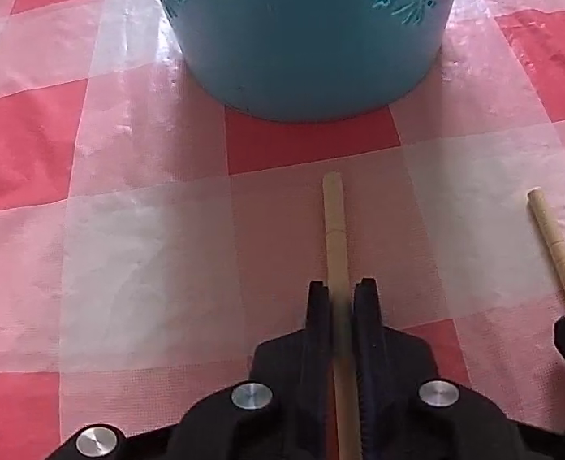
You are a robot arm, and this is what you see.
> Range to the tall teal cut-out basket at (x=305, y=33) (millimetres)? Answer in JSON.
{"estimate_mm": 121}
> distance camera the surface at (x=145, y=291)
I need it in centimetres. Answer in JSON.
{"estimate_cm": 13.8}
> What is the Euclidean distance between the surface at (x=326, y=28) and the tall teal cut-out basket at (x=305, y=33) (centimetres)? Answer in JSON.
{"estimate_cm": 0.6}
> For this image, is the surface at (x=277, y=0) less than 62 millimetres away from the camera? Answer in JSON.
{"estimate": false}
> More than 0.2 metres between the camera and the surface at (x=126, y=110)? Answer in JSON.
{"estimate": false}
